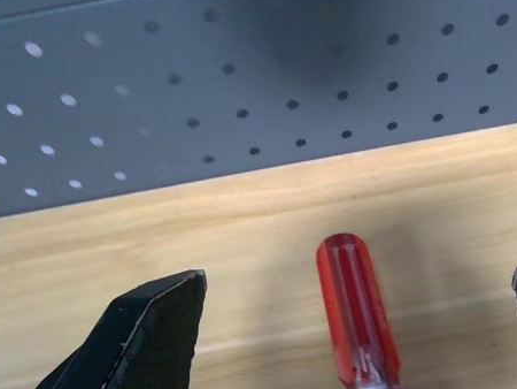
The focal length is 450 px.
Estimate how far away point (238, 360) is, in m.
0.184
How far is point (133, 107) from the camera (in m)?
0.209
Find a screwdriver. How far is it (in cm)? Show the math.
Pixel: (367, 355)
Edge pixels: (342, 383), (398, 371)
Apparent size = sqrt((398 - 342)^2 + (383 - 371)^2) = 57 px
Physical size ≈ 2.0 cm
Depth = focal length * physical size / apparent size = 450 * 2.0 / 57 = 15.8 cm
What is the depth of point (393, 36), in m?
0.197
